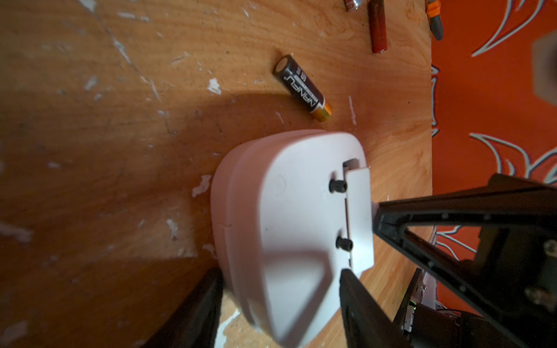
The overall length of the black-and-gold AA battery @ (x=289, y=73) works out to 0.050 meters.
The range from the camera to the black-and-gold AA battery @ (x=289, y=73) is 0.112 meters.
